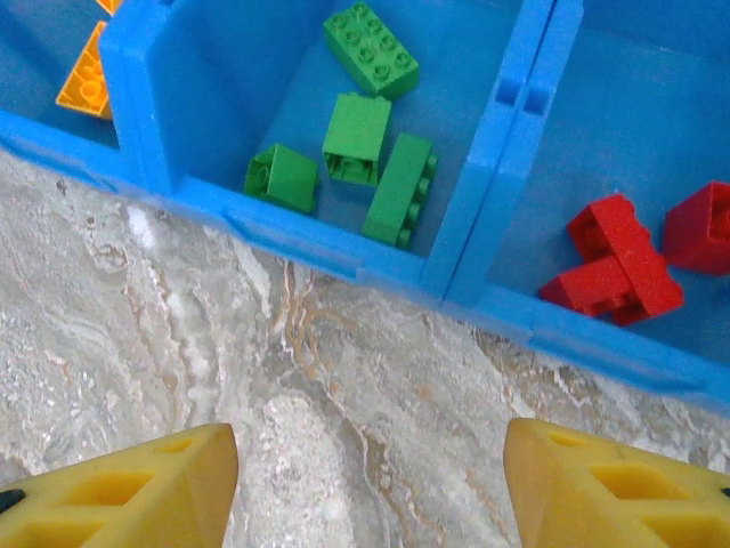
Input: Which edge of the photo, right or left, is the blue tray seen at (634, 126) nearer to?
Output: right
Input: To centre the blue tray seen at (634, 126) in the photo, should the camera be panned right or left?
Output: right
